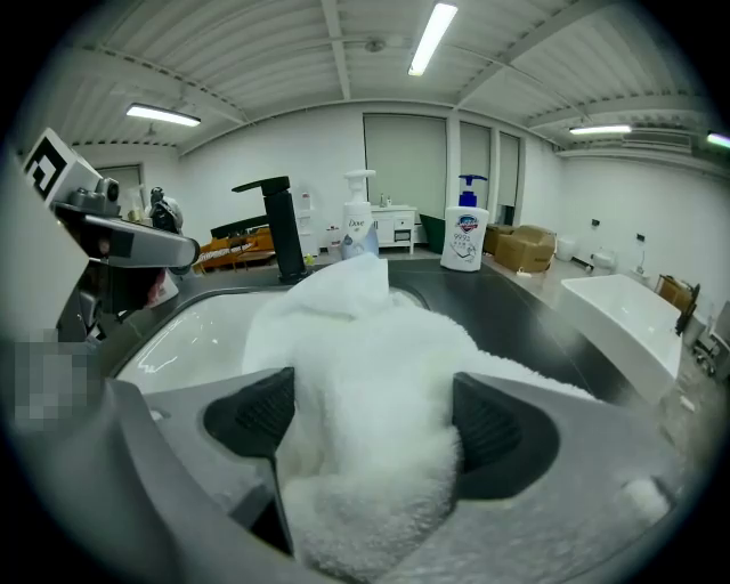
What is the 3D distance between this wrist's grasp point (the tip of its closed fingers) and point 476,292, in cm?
21.4

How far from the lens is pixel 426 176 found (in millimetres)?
2922

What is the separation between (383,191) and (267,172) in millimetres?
2268

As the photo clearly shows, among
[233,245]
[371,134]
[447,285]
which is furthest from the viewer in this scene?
[233,245]

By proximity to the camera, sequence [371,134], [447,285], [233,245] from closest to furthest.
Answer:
[447,285], [371,134], [233,245]

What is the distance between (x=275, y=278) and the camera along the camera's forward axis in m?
0.315

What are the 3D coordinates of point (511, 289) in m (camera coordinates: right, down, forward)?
(0.229, 0.003, 0.235)

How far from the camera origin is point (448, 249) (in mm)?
298

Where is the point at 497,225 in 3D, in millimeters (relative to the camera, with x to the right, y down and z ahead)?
(2492, -1216, 2833)

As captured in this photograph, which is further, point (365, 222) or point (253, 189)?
point (253, 189)

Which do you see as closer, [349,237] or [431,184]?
[349,237]

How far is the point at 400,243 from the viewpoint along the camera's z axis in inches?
114.12

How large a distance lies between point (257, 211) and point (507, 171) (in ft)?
17.722

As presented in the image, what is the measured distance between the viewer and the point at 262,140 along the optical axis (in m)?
2.369

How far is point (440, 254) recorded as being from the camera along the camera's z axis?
2.914 meters

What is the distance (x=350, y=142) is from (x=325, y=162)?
576mm

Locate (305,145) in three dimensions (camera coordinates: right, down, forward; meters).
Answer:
(-1.167, -2.555, 2.494)

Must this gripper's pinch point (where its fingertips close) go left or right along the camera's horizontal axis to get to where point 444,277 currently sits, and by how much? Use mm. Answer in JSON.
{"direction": "right", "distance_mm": 133}

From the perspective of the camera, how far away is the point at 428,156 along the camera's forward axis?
274.8cm

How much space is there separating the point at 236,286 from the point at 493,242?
11.718ft

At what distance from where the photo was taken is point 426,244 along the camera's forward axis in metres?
3.367

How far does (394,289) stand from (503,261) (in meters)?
3.020

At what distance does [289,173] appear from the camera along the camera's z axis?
8.877 ft

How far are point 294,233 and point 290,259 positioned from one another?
0.156 feet

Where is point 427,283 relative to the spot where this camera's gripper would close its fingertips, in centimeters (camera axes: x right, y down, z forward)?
(9.8, -6.0, 16.2)
